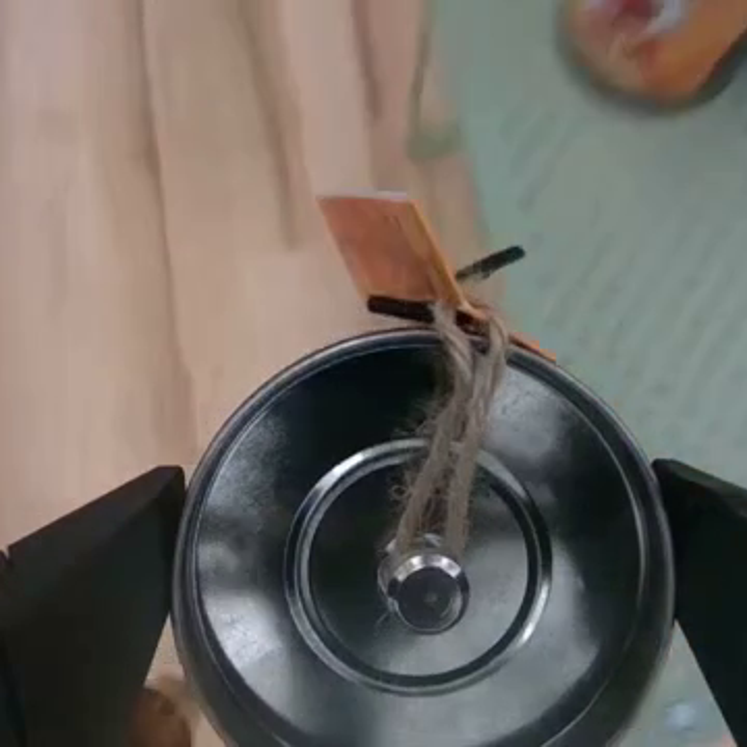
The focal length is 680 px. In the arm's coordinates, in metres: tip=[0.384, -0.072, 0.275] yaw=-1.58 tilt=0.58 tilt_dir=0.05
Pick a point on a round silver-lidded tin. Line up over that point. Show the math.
Round silver-lidded tin: at (420, 544)
Going straight down, the gripper lands at: (417, 493)
Error right in the image ≈ -0.001 m
Error up in the image ≈ -0.008 m
Image right, in the arm's axes = (cos(yaw), sin(yaw)) = (cos(-1.58), sin(-1.58)) = (-0.009, -1.000)
Image up, in the arm's axes = (-sin(yaw), cos(yaw)) = (1.000, -0.009)
Move = error right * image right + error up * image up = -0.001 * (-0.009, -1.000) + (-0.008) * (1.000, -0.009) = (-0.008, 0.001) m
Goal = tip + move = (0.384, -0.072) + (-0.008, 0.001) = (0.376, -0.071) m
Distance to move = sqrt((-0.008)^2 + 0.001^2) = 0.008 m
Lined up before the move (within 0.02 m)? 0.008 < 0.02, so yes
